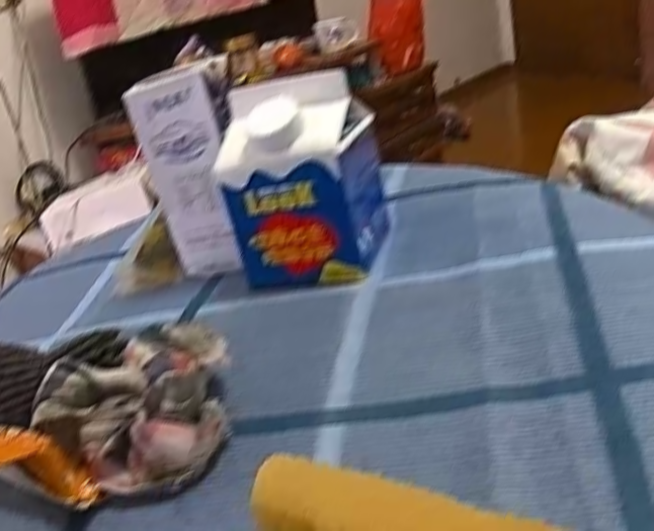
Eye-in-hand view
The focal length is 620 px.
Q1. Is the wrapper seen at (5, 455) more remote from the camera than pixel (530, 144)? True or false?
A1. False.

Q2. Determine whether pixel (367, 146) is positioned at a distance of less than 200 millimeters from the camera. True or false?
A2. False.

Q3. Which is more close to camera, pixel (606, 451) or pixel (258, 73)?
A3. pixel (606, 451)

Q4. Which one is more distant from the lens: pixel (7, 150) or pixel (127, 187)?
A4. pixel (7, 150)

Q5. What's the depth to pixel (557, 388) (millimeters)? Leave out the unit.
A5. 215

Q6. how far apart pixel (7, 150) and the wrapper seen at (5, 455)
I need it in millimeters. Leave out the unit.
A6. 1490

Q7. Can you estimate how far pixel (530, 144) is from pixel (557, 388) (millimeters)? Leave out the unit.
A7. 2447

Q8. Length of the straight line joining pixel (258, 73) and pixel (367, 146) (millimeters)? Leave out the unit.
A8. 1359

